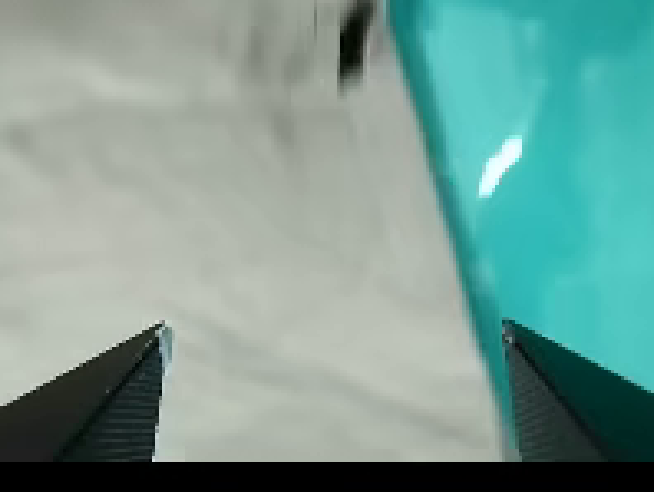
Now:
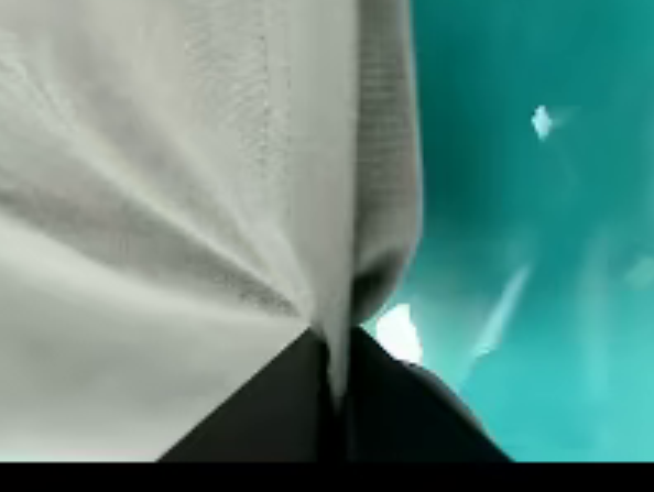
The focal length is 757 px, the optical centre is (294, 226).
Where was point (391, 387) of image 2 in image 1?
on the gripper
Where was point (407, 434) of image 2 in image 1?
on the gripper
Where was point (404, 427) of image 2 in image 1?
on the gripper
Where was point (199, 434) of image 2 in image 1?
on the gripper
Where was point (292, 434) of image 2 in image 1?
on the gripper
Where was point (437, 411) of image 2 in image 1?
on the gripper
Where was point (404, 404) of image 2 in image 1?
on the gripper
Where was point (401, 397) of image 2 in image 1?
on the gripper
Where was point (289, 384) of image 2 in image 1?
on the gripper
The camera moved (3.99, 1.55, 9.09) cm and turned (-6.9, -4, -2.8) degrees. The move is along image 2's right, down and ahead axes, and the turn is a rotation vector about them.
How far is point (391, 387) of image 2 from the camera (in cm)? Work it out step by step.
In image 1: it moves with the camera, so can't triangulate
Estimated depth ≈ 12.7 cm
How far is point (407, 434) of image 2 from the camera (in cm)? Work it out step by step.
In image 1: it moves with the camera, so can't triangulate
Estimated depth ≈ 11.1 cm
